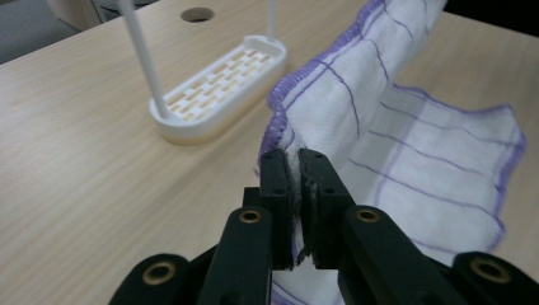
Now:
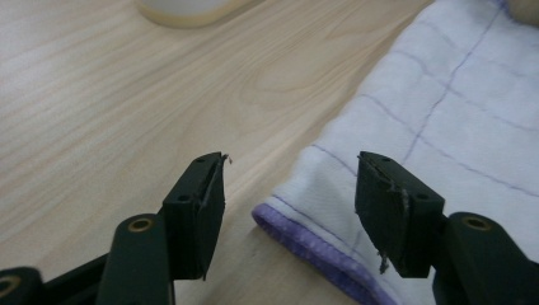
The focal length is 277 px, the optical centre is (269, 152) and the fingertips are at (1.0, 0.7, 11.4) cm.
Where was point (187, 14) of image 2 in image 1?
[196, 136]
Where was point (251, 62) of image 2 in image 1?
[244, 167]
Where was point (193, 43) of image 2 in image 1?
[201, 156]
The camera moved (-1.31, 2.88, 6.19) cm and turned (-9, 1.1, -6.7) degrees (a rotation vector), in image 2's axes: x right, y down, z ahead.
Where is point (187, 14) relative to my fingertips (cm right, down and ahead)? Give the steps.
In image 1: (196, 136)
Lens distortion: small
With the camera's turn undone = (196, 136) rotated by (9, -1.1, 6.7) degrees = (193, 82)
Disparity in y = 82 - 14 = 68 px
Pixels from centre = 82 - 152 = -70 px
Depth = (focal length · move down - pixels from centre · move ahead) / disparity = (277 · 2.88 - (-70) · 6.19) / 68 = (797.76 - (-433.3)) / 68 = 1231.06 / 68 = 18.1 cm
Right of the camera = (x - centre x) · depth / focal length = (187 - 269) · 18.1 / 277 = -5.4 cm
Down from the camera = (y - centre y) · depth / focal length = (14 - 152) · 18.1 / 277 = -9.0 cm
Offset = (right, down, depth) - fingertips = (-5.4, -9.0, 18.1) - (1.0, 0.7, 11.4) = (-6.4, -9.7, 6.7) cm
Between the fingers? no
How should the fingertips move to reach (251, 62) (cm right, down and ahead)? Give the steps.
In image 1: (244, 167)
Lens distortion: small
With the camera's turn undone = (244, 167) rotated by (9, -1.1, 6.7) degrees = (239, 120)
Disparity in y = 120 - 62 = 58 px
Pixels from centre = 120 - 152 = -32 px
Depth = (focal length · move down - pixels from centre · move ahead) / disparity = (277 · 2.88 - (-32) · 6.19) / 58 = (797.76 - (-198.08)) / 58 = 995.84 / 58 = 17.2 cm
Right of the camera = (x - centre x) · depth / focal length = (251 - 269) · 17.2 / 277 = -1.1 cm
Down from the camera = (y - centre y) · depth / focal length = (62 - 152) · 17.2 / 277 = -5.6 cm
Offset = (right, down, depth) - fingertips = (-1.1, -5.6, 17.2) - (1.0, 0.7, 11.4) = (-2.1, -6.3, 5.8) cm
Between the fingers? no
